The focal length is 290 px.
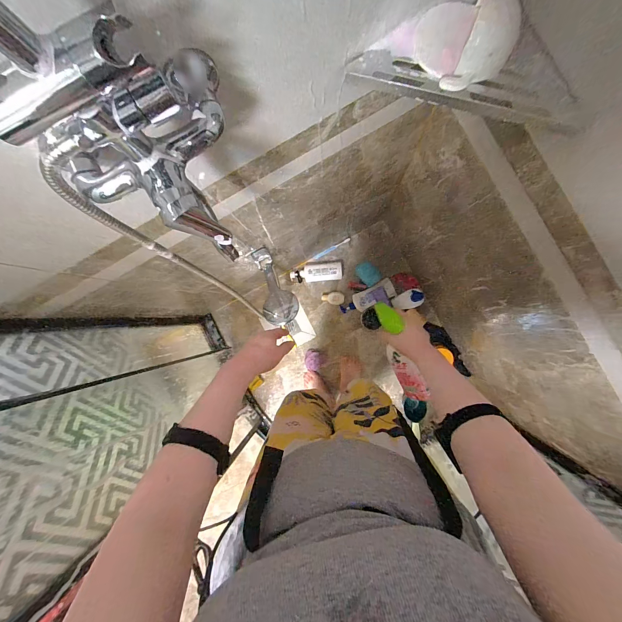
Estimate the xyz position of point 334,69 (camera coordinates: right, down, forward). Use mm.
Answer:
(32, -330, 403)

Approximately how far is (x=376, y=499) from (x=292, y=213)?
66.0 cm

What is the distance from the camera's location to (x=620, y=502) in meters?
0.653

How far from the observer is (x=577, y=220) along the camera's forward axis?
457 mm

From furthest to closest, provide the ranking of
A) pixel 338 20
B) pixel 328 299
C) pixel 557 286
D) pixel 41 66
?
pixel 328 299 → pixel 557 286 → pixel 338 20 → pixel 41 66

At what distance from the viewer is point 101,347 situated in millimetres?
783

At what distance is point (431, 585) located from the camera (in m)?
0.208

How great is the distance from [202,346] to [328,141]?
1.070 meters

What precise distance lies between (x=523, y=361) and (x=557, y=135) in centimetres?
61.8

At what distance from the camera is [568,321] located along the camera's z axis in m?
0.588

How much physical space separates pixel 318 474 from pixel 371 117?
620mm

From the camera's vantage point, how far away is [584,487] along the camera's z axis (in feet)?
2.386

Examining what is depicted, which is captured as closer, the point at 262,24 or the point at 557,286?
the point at 262,24

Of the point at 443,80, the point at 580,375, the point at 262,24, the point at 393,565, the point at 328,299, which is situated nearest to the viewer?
the point at 393,565

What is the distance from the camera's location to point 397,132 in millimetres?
657

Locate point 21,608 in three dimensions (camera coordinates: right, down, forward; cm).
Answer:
(-41.5, 42.7, 42.2)

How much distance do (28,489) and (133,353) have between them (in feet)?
1.409

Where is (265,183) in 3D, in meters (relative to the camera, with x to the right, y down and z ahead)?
(-0.093, -0.257, 0.593)

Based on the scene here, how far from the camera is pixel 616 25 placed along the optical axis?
31.2 cm

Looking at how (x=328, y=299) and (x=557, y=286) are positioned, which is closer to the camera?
(x=557, y=286)

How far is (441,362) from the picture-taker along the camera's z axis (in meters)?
1.315

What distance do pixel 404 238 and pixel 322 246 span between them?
1.235 feet

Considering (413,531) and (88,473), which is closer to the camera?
(413,531)
